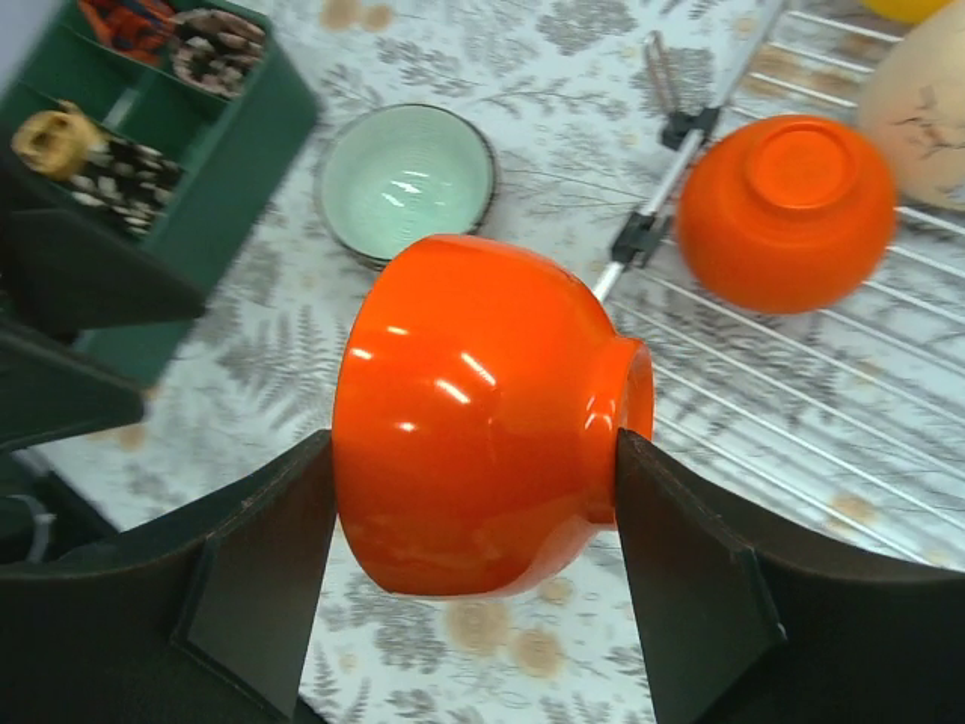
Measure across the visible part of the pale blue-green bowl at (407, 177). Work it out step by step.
Physical size ~ 11.2 cm
Opposite edges: (322, 209), (488, 147)
Apparent size = sqrt((488 - 322)**2 + (209 - 147)**2) = 177 px
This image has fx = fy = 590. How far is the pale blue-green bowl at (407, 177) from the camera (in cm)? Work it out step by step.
Depth = focal length * physical size / apparent size = 590 * 11.2 / 177 = 37.3 cm
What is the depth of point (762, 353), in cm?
36.0
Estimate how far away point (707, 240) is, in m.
0.308
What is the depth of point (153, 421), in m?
0.472
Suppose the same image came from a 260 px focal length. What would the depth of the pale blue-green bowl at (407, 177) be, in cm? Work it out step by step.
Depth = focal length * physical size / apparent size = 260 * 11.2 / 177 = 16.5 cm
